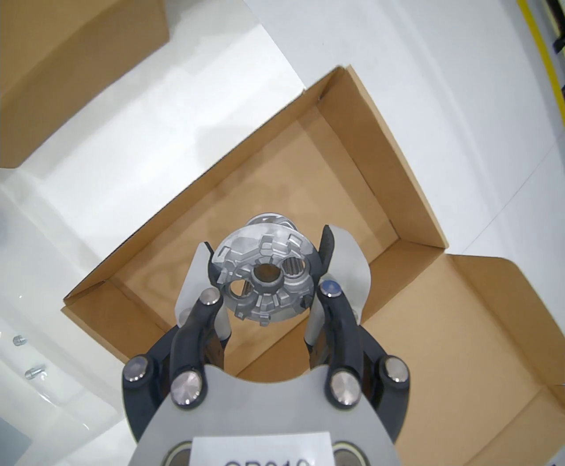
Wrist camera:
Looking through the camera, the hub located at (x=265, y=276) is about 11.4 cm away.
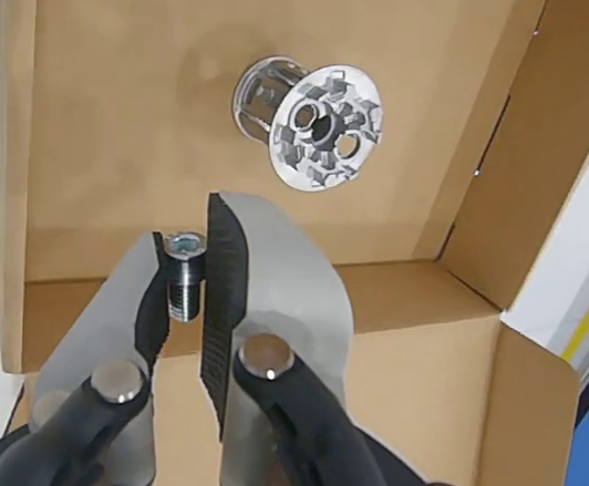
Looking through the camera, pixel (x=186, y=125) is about 26.9 cm away.
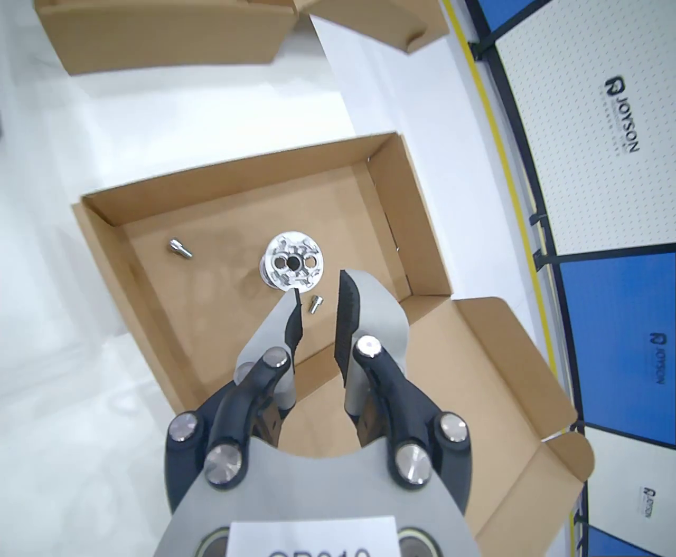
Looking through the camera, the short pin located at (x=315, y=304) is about 30.0 cm away.
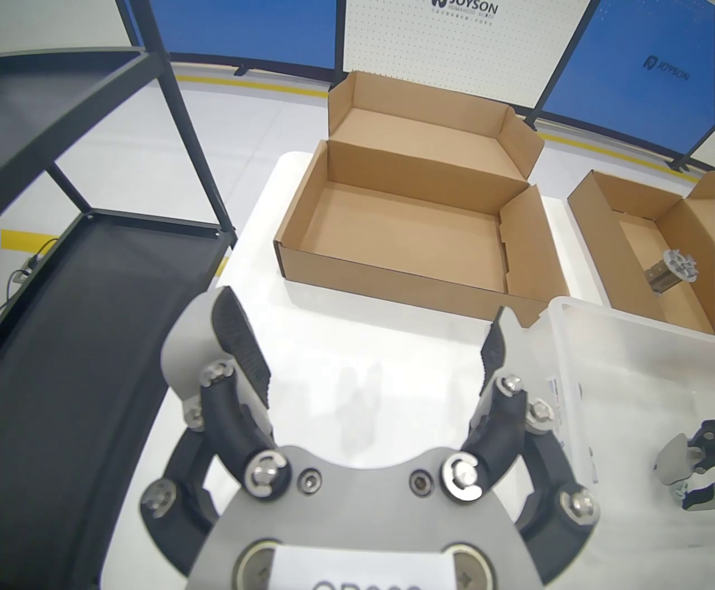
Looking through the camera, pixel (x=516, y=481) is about 24.3 cm away.
